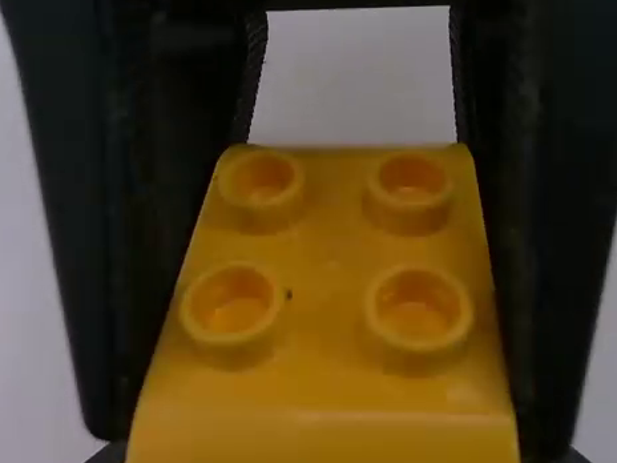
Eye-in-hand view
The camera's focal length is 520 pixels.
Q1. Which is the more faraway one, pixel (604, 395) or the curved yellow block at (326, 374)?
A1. Pixel (604, 395) is further.

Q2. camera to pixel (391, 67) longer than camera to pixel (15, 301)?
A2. yes

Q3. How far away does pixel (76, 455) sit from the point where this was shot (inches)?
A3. Its depth is about 4.1 inches.

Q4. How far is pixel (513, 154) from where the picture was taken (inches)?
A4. About 1.9 inches.

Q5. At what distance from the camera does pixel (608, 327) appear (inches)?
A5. Somewhere near 4.6 inches.

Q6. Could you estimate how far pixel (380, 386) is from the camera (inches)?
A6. Roughly 1.8 inches from the viewpoint.

